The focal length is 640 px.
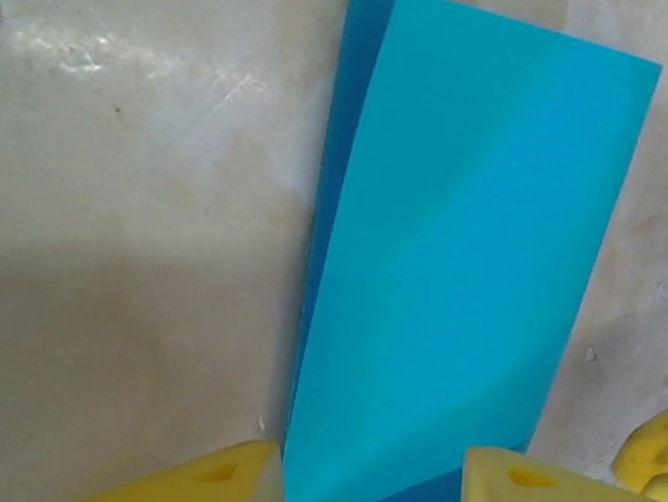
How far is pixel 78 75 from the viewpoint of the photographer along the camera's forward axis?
69mm

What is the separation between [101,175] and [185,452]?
4.7 cm

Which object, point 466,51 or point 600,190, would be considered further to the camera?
point 600,190

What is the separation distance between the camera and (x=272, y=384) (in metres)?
0.11

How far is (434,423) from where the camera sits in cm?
14.0

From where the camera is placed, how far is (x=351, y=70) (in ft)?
0.30

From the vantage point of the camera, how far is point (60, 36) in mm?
67

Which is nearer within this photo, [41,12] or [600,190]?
[41,12]

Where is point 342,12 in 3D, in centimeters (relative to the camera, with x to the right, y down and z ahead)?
(0.1, -3.4, 9.0)

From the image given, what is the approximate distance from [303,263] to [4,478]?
0.163 feet

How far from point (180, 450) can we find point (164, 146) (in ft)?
0.16

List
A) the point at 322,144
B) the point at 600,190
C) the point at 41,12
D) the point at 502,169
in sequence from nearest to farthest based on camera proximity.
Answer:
the point at 41,12
the point at 322,144
the point at 502,169
the point at 600,190

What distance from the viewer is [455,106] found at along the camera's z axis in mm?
108

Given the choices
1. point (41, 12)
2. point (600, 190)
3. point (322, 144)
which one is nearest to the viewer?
point (41, 12)

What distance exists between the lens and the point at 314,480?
0.395 feet

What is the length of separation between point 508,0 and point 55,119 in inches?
3.23

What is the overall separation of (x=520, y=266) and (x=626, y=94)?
4.7 centimetres

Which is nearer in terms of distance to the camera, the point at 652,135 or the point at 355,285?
the point at 355,285

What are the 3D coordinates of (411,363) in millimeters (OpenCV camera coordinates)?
(16, 22, 127)

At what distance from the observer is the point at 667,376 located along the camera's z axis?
29.1 centimetres

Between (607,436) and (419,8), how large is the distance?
0.22 m

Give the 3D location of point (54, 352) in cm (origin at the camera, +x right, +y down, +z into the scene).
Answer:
(-3.4, 1.2, 7.9)

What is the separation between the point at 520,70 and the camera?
115mm
